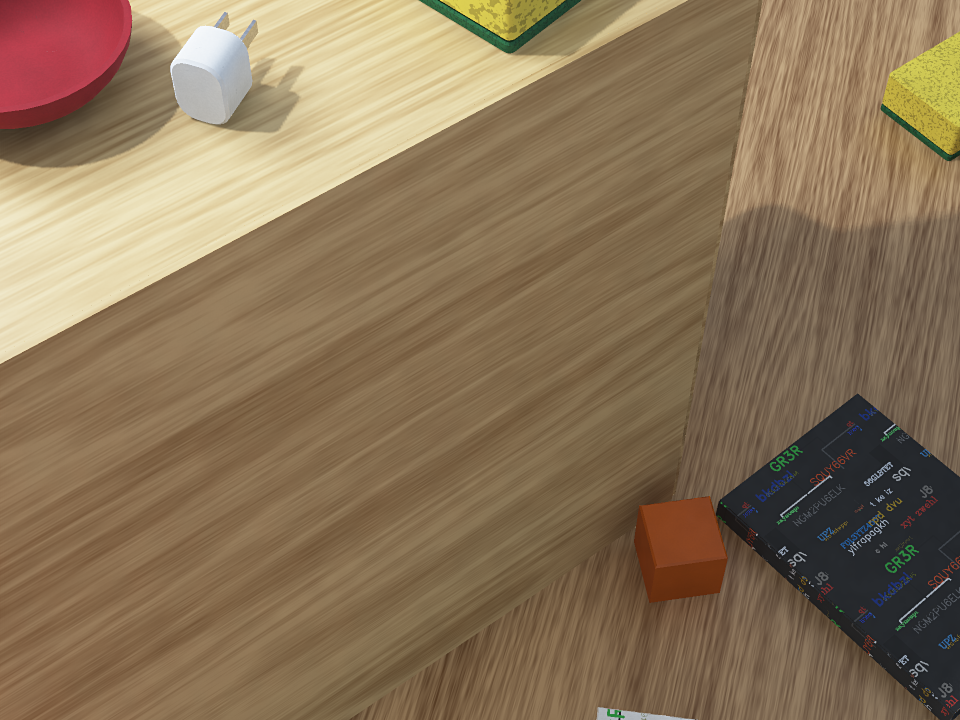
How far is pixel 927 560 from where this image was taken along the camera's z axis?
1.014 metres

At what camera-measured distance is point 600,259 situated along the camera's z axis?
0.794 m

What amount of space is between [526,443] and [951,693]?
305 mm

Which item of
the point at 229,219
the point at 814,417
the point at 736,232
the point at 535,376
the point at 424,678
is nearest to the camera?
the point at 229,219

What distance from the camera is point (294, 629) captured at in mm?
849

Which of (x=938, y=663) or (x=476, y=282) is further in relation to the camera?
(x=938, y=663)

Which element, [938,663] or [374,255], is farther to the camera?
[938,663]

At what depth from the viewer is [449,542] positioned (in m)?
0.895

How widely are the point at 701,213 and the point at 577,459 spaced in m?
0.174

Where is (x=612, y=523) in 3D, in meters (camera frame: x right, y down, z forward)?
(0.082, 0.102, 1.021)

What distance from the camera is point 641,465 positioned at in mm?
990

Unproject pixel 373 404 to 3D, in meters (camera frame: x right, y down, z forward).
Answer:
(-0.049, 0.020, 0.751)

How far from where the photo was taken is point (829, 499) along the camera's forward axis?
104.1cm

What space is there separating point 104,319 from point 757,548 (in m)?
0.553

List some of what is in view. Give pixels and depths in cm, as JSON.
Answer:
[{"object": "cube", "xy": [680, 549], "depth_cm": 98.7}]

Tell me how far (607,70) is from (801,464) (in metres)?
0.439

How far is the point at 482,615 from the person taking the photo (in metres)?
0.989

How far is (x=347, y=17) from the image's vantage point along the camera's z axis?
0.688 meters
